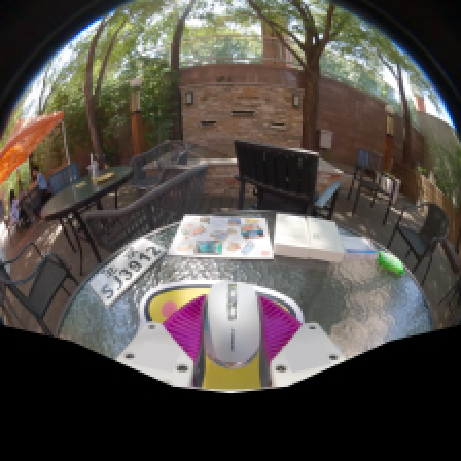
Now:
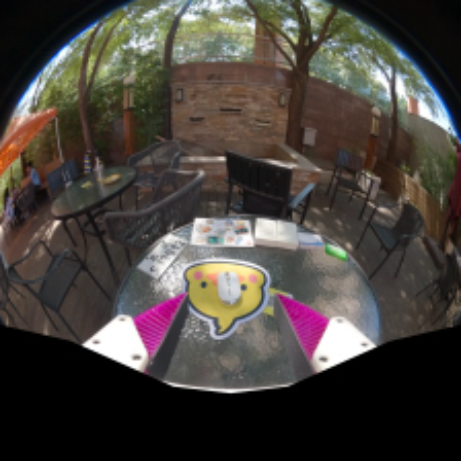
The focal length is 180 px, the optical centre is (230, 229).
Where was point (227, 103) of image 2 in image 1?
[239, 106]
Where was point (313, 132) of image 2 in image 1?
[330, 134]
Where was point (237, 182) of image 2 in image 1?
[251, 178]
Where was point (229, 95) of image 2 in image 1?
[241, 97]
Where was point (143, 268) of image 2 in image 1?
[94, 287]
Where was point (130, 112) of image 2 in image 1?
[138, 115]
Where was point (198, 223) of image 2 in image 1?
[188, 222]
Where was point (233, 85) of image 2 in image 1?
[244, 87]
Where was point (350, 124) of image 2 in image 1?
[366, 125]
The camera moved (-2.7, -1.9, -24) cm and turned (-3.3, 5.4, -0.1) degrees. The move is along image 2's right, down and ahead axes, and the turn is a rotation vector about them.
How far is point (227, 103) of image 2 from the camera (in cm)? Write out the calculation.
Same point in image 1: (239, 106)
Lens distortion: too large to triangulate
Depth ≈ 319.9 cm
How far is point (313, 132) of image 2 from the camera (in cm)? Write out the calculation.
Same point in image 1: (330, 134)
Lens distortion: too large to triangulate
Depth ≈ 364.0 cm
